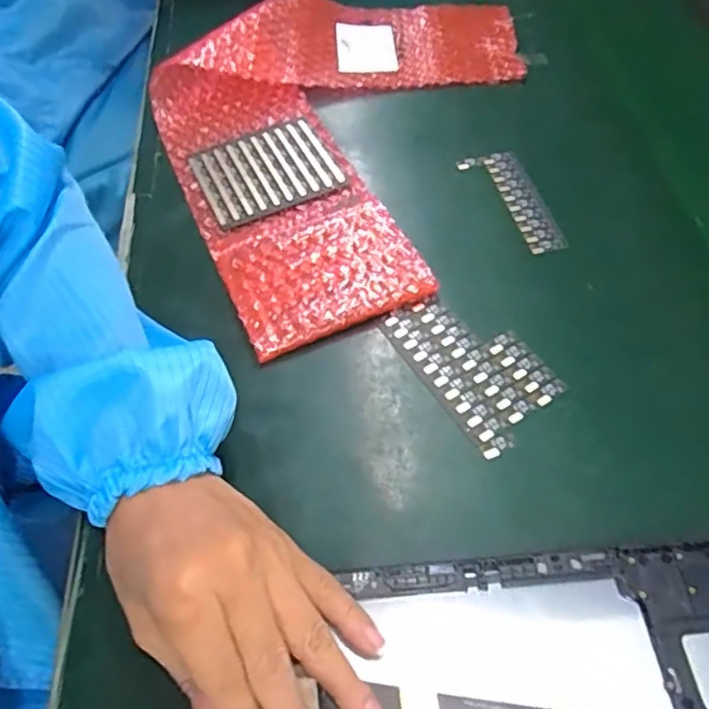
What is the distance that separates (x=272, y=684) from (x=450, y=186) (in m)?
0.341

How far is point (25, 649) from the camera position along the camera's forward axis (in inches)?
13.26

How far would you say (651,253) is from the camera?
40.3 centimetres

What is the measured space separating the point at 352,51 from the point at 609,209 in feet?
0.861

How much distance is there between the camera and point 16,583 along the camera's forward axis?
31.9 centimetres

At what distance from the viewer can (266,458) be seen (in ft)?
1.099

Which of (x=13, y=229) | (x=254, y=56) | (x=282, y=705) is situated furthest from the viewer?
(x=254, y=56)

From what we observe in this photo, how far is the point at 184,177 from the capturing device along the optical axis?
0.456 meters

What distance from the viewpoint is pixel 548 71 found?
1.694ft

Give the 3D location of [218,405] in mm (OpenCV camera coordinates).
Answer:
(-67, 25, 306)

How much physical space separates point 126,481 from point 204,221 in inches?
8.53

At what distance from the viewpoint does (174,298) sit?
398 mm

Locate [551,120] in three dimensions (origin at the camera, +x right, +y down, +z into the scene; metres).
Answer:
(0.159, -0.189, 0.502)

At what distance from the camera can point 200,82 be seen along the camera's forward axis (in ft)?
1.677

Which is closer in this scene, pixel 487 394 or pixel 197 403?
pixel 197 403

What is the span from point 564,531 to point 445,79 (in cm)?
37.4

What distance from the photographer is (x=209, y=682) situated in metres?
0.234

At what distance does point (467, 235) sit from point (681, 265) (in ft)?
0.440

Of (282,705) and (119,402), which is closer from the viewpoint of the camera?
(282,705)

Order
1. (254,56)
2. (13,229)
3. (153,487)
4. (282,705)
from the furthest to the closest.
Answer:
(254,56) → (13,229) → (153,487) → (282,705)

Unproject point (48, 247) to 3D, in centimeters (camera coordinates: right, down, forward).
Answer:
(-16.3, -5.7, 32.5)

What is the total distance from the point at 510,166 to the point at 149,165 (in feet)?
0.889

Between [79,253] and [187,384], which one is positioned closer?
[187,384]
